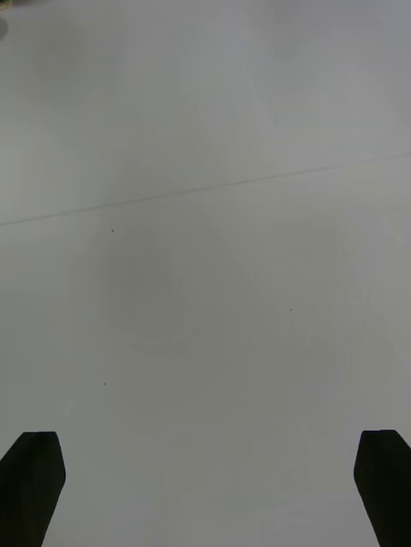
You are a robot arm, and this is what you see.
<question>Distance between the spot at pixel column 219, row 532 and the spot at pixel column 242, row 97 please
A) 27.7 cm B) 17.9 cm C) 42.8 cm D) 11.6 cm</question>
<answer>C) 42.8 cm</answer>
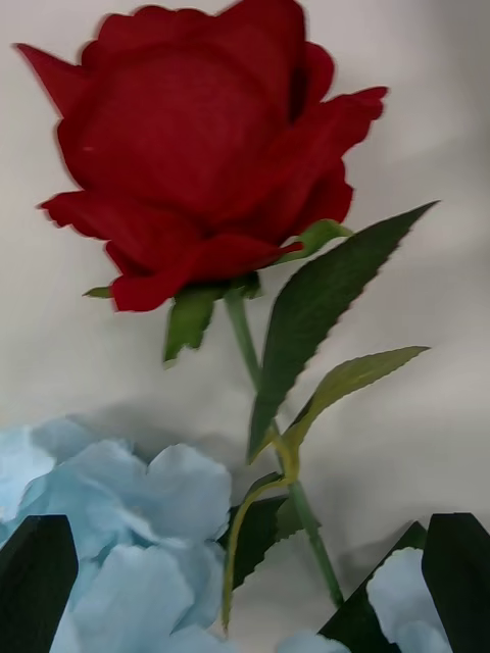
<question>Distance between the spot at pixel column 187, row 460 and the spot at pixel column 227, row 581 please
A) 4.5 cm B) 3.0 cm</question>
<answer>A) 4.5 cm</answer>
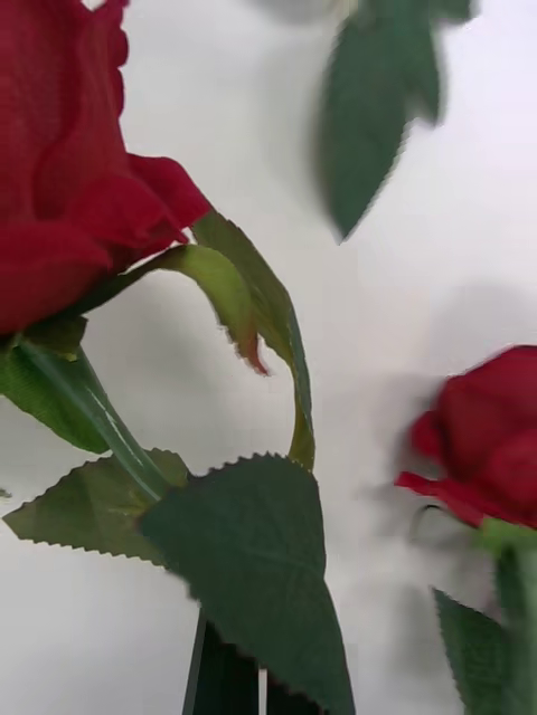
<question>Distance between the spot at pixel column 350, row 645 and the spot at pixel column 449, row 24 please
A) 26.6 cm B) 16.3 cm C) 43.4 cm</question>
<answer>A) 26.6 cm</answer>
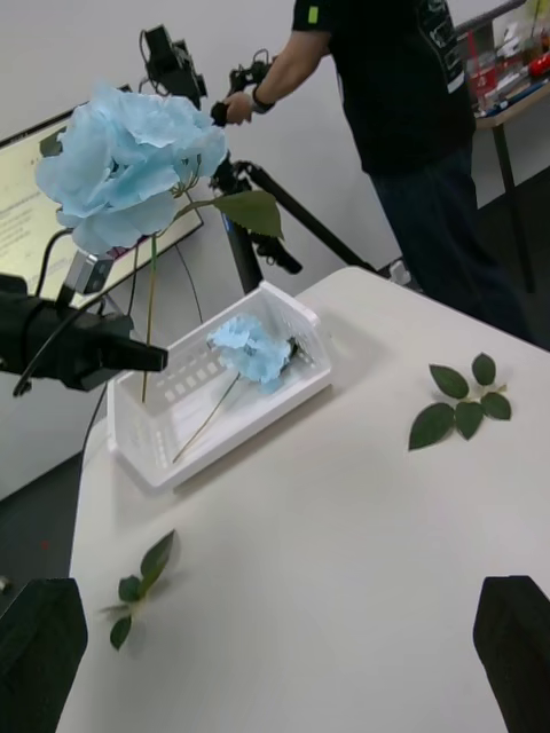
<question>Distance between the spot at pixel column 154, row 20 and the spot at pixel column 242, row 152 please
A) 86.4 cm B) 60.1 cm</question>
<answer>B) 60.1 cm</answer>
